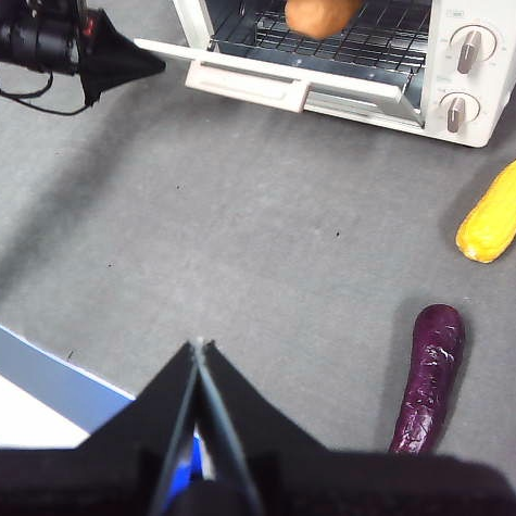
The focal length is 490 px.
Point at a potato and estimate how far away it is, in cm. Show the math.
Pixel: (317, 19)
Opposite edges: (287, 19), (350, 19)
Size in the image = 350 - 287 = 63 px
Physical size ~ 6.2 cm
Distance from the camera = focal length * physical size / size in the image = 490 * 6.2 / 63 = 48.2 cm
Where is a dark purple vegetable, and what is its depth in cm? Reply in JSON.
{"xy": [438, 330], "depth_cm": 42.3}
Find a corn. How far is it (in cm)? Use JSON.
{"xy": [489, 228], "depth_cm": 45.7}
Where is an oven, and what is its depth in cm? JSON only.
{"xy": [426, 67], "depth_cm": 47.1}
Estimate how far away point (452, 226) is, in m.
0.51
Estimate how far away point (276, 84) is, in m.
0.49
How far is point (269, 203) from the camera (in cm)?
58.6
